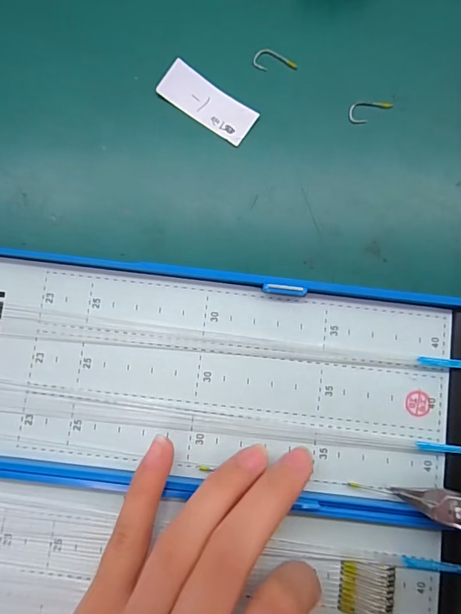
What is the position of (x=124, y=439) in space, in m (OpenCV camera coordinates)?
(-0.044, 0.054, 0.170)

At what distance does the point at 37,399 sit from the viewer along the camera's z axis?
0.172 m

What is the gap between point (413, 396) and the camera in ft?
0.572

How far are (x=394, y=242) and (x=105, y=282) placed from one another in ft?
0.424

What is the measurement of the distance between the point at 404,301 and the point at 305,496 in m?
0.091

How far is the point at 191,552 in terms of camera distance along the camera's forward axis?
0.433ft

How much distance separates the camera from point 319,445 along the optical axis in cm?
17.1

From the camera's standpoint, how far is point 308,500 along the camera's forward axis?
0.529ft

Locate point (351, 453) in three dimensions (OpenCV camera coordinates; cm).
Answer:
(5.0, 6.1, 17.1)

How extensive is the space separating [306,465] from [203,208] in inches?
4.56

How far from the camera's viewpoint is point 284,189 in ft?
0.617

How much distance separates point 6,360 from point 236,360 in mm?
96

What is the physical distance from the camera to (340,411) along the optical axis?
173 mm

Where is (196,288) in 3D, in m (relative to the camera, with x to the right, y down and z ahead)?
(-0.015, -0.008, 0.178)

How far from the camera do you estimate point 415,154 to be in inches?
7.49

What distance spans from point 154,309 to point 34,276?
0.053 meters

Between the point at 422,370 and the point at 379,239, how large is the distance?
2.38 inches

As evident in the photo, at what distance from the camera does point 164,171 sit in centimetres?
18.7

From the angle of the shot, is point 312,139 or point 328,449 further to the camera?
point 312,139
